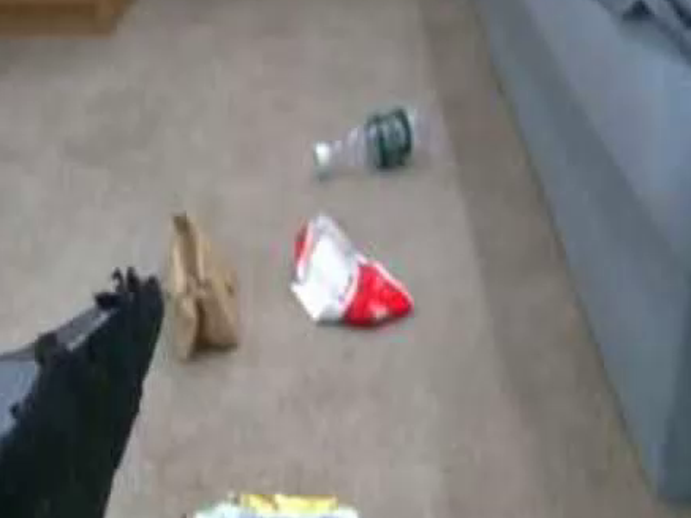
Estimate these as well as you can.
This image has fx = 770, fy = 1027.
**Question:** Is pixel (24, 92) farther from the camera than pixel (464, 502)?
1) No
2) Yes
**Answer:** 2

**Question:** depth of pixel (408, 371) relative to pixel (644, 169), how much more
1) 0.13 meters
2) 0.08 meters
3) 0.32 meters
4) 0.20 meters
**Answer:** 4

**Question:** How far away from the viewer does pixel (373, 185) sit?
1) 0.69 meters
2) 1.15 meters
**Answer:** 2

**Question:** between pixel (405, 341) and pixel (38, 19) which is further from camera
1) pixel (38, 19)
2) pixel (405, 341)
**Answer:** 1

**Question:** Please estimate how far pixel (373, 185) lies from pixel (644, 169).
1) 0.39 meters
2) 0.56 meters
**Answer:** 2

